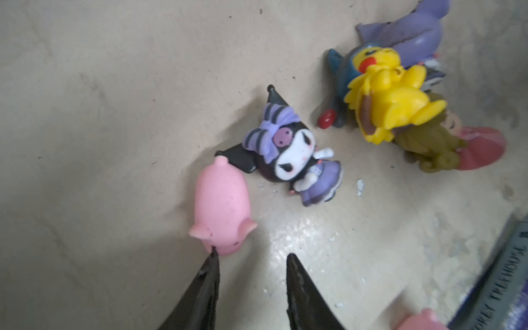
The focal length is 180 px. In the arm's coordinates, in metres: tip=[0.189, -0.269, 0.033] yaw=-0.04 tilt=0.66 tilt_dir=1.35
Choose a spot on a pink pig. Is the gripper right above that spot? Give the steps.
Pink pig: pixel (222, 226)
Where the gripper would land: (247, 253)
Offset right in the image ≈ -0.015 m
Offset up in the image ≈ 0.019 m
Image right, in the arm's axes = (cos(yaw), sin(yaw)) = (cos(-0.04), sin(-0.04)) = (0.999, -0.040)
Image up, in the arm's axes = (-sin(yaw), cos(yaw)) = (0.040, 0.999)
Move = offset right × image right + offset up × image up = -0.015 × (0.999, -0.040) + 0.019 × (0.040, 0.999) = (-0.014, 0.020) m
Goal = tip + move = (0.189, -0.269) + (-0.014, 0.020) = (0.175, -0.249) m
Length of the move = √((-0.014)² + 0.020²) = 0.024 m
Lined up (within 0.02 m)? 0.024 ≥ 0.02, so no
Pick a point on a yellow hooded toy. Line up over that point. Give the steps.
Yellow hooded toy: pixel (387, 100)
Where the gripper would land: (247, 253)
Offset right in the image ≈ 0.066 m
Offset up in the image ≈ 0.077 m
Image right, in the arm's axes = (cos(yaw), sin(yaw)) = (cos(-0.04), sin(-0.04)) = (0.999, -0.040)
Image up, in the arm's axes = (-sin(yaw), cos(yaw)) = (0.040, 0.999)
Move = offset right × image right + offset up × image up = 0.066 × (0.999, -0.040) + 0.077 × (0.040, 0.999) = (0.069, 0.074) m
Goal = tip + move = (0.189, -0.269) + (0.069, 0.074) = (0.258, -0.195) m
Length of the move = √(0.069² + 0.074²) = 0.101 m
Lined up to begin with (within 0.02 m)? 0.101 ≥ 0.02, so no
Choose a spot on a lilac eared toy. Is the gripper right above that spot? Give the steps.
Lilac eared toy: pixel (275, 149)
Where the gripper would land: (247, 253)
Offset right in the image ≈ 0.011 m
Offset up in the image ≈ 0.054 m
Image right, in the arm's axes = (cos(yaw), sin(yaw)) = (cos(-0.04), sin(-0.04)) = (0.999, -0.040)
Image up, in the arm's axes = (-sin(yaw), cos(yaw)) = (0.040, 0.999)
Move = offset right × image right + offset up × image up = 0.011 × (0.999, -0.040) + 0.054 × (0.040, 0.999) = (0.013, 0.054) m
Goal = tip + move = (0.189, -0.269) + (0.013, 0.054) = (0.202, -0.215) m
Length of the move = √(0.013² + 0.054²) = 0.056 m
Lined up (within 0.02 m)? 0.056 ≥ 0.02, so no
